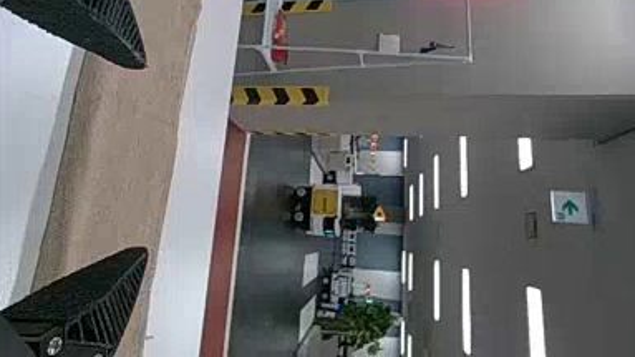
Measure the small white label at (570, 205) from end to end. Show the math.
True size ≈ 23.2 cm
Edge pixels: (570, 191), (570, 223)
Size in the image = 223 - 191 = 32 px
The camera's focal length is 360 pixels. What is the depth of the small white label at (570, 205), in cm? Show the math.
Depth = focal length · true size / size in the image = 360 · 23.2 / 32 = 261.0 cm
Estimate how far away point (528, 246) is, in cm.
366.9
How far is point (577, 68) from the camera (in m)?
1.957
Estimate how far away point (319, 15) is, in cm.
238.0
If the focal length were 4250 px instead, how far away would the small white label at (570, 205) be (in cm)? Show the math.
Depth = focal length · true size / size in the image = 4250 · 23.2 / 32 = 3081.2 cm
